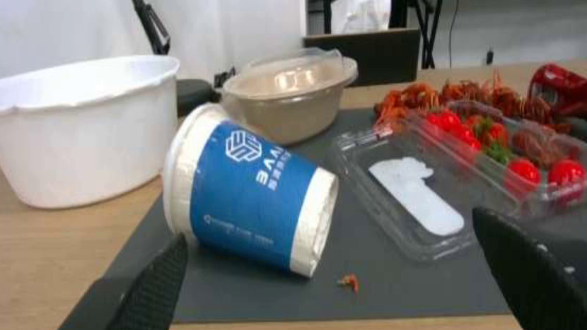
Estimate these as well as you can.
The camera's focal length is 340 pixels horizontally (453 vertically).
(1) What does the blue-and-white paper cup measure lengthwise (m)?
Solution: 0.131 m
